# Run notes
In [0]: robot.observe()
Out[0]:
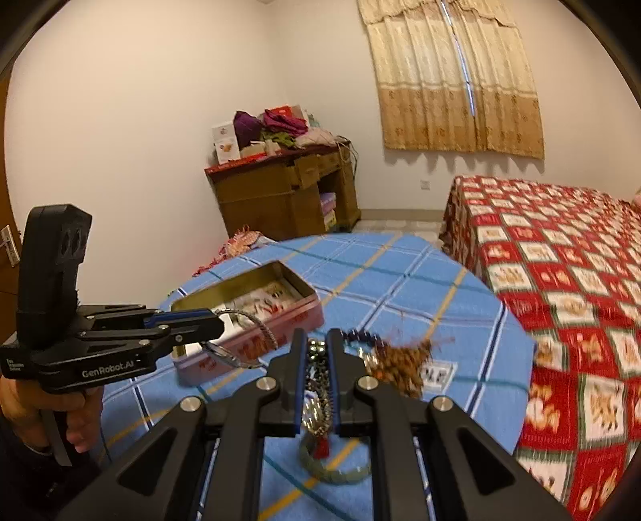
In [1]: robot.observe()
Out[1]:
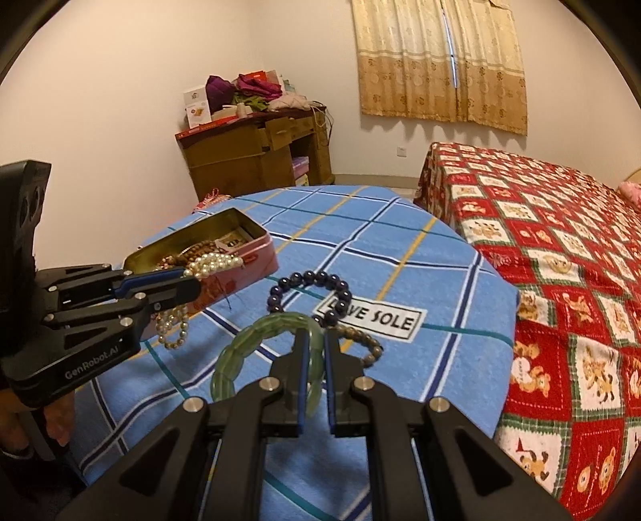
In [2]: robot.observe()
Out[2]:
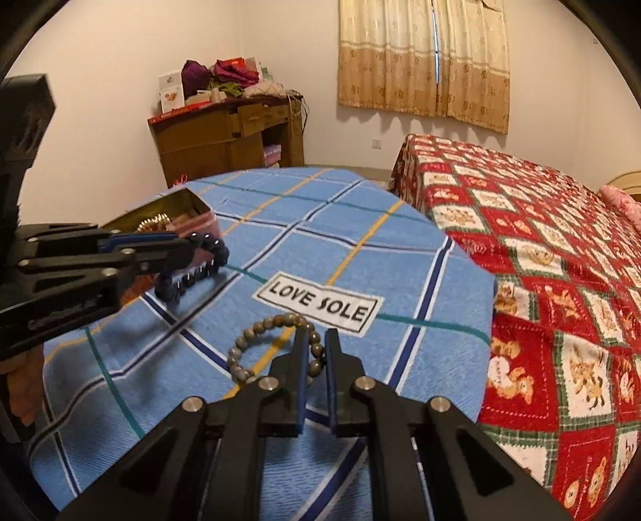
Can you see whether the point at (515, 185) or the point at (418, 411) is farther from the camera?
Between the point at (515, 185) and the point at (418, 411), the greater distance from the camera belongs to the point at (515, 185).

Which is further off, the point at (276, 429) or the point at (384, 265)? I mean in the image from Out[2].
Comparing how far the point at (276, 429) and the point at (384, 265) are from the camera, the farther is the point at (384, 265).

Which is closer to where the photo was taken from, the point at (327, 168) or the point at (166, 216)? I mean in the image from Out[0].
Of the point at (327, 168) and the point at (166, 216), the one in front from the camera's view is the point at (166, 216).

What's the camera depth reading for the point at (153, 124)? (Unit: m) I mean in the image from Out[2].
From where the picture was taken, the point at (153, 124) is about 1.027 m away.

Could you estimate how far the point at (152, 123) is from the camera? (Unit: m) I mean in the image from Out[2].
The photo places the point at (152, 123) at a depth of 1.008 m.

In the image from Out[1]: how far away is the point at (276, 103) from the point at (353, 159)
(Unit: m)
The distance separating the point at (353, 159) and the point at (276, 103) is roughly 0.996 m.

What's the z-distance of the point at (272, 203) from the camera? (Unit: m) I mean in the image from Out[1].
The camera is separated from the point at (272, 203) by 0.456 m.

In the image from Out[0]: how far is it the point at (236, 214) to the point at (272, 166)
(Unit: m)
The Euclidean distance from the point at (236, 214) to the point at (272, 166) measures 0.436 m.

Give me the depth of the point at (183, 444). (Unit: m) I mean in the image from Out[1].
The z-distance from the camera to the point at (183, 444) is 0.044 m.

